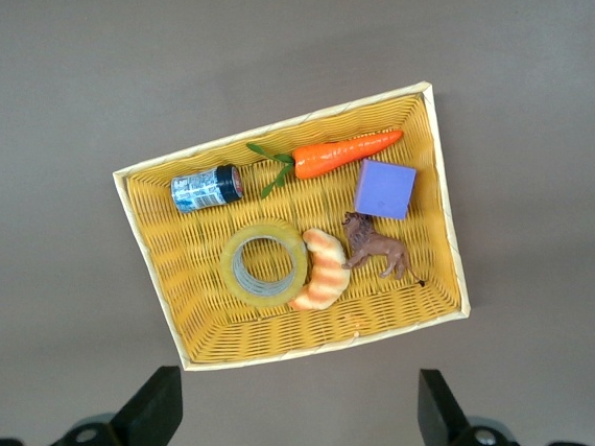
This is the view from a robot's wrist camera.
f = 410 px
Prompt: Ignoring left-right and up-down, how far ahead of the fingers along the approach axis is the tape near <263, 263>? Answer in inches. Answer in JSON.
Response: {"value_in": 15.9}

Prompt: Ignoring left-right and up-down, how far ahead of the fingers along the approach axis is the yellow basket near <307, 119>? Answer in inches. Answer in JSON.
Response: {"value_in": 12.4}

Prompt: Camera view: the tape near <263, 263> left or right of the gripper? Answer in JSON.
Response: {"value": "left"}

